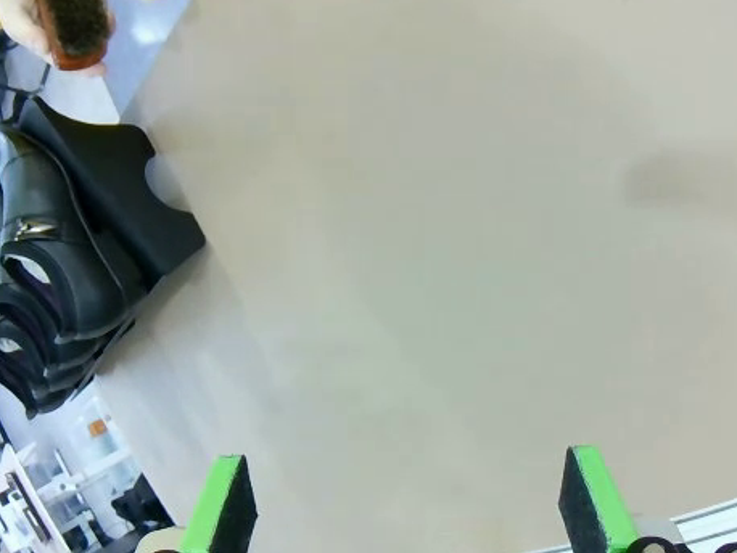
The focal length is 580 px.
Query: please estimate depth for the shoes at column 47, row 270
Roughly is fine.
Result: roughly 49 centimeters
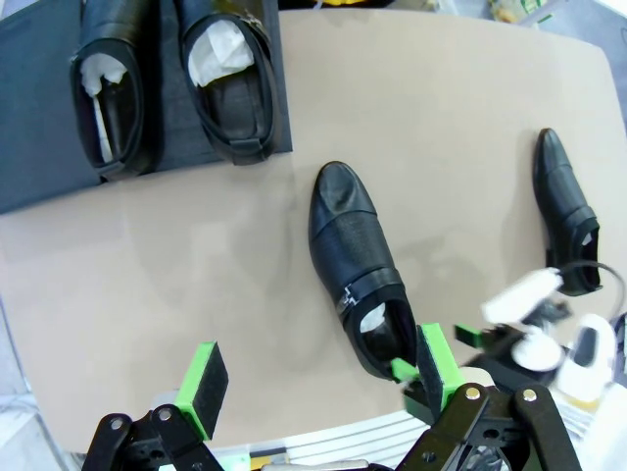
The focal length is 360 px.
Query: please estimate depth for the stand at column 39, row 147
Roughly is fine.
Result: roughly 32 centimeters
